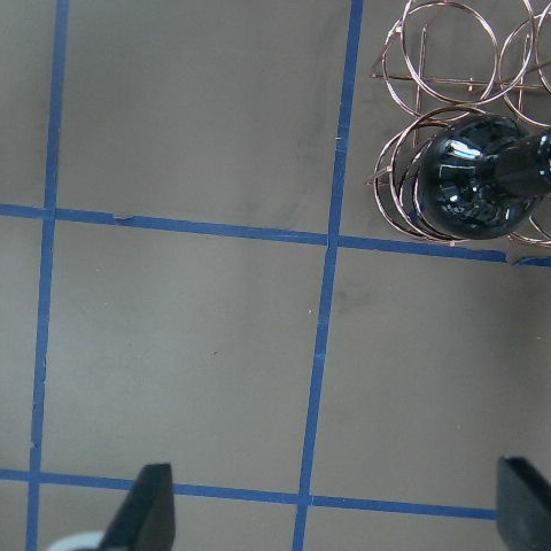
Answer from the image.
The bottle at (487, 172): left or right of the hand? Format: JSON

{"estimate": "right"}

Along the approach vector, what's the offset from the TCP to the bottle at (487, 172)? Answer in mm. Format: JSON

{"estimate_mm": 121}

